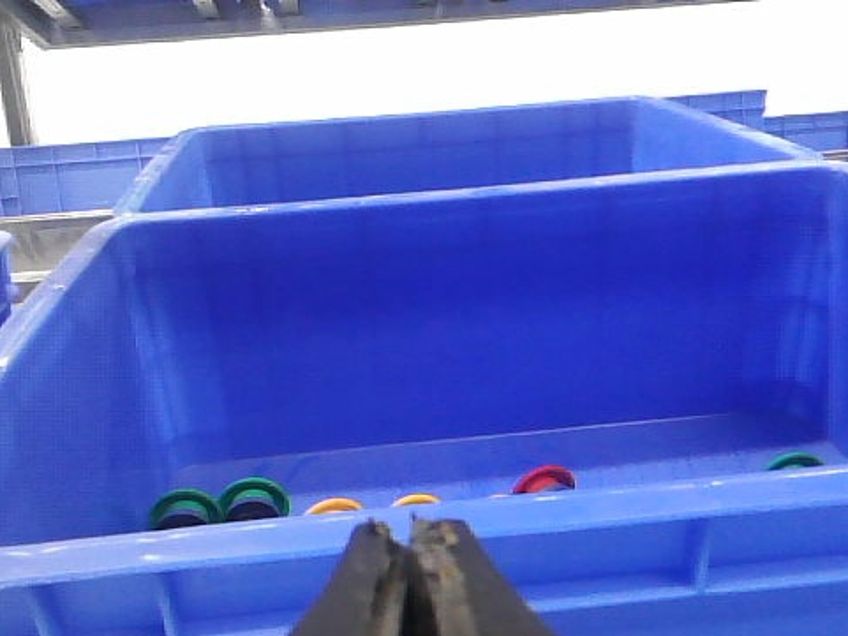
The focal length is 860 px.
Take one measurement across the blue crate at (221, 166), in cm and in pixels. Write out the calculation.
True size: about 43.2 cm
Edges: (142, 172), (747, 129)
Apparent size = sqrt((747 - 142)^2 + (172 - 129)^2) = 607 px
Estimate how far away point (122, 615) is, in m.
0.21
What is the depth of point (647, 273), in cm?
51.6
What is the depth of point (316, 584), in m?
0.22
